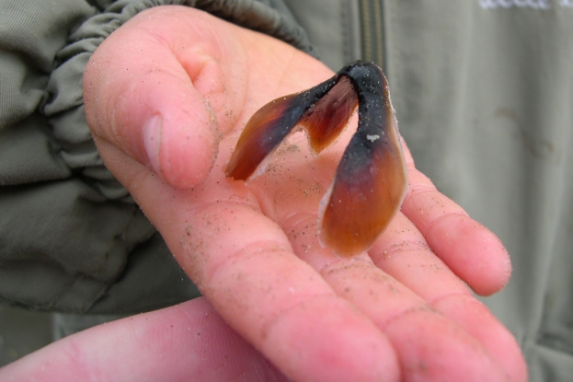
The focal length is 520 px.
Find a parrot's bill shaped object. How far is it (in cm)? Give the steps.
Location: (360, 159)
Edge pixels: (303, 93), (383, 229)
Apparent span = √((383 − 303)² + (229 − 93)²) = 158 px
Actual span ≈ 4.2 cm
Distance from the camera = focal length × actual span / apparent span = 520 × 4.2 / 158 = 13.8 cm
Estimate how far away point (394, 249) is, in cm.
13.4
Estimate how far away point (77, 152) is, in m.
0.16
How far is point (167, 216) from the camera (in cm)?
12.7
